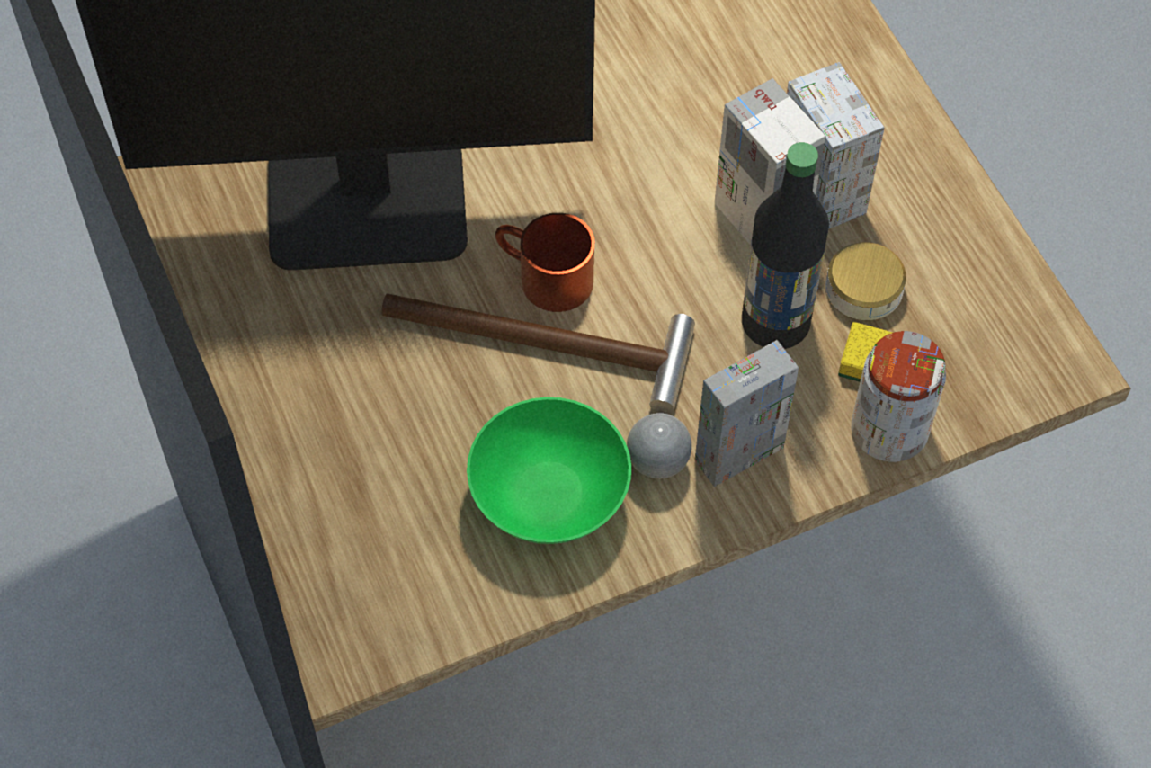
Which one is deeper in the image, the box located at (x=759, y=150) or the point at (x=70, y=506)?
point at (x=70, y=506)
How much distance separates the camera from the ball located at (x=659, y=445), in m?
2.17
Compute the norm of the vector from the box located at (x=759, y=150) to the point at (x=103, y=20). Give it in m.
0.68
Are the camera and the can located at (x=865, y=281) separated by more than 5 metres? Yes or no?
No
